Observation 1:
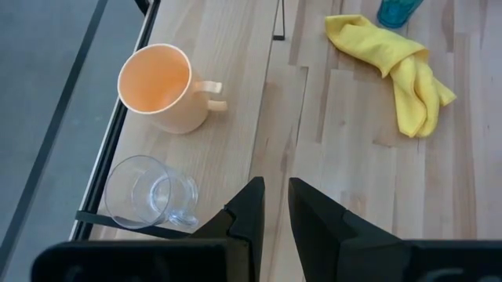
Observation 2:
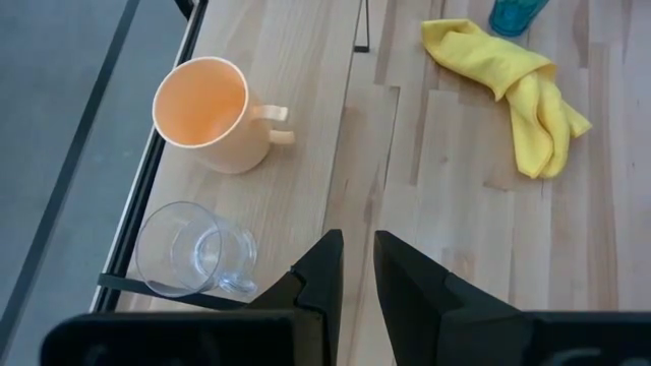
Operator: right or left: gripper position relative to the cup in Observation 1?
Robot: Right.
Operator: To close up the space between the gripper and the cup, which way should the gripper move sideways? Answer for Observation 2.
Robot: Left.
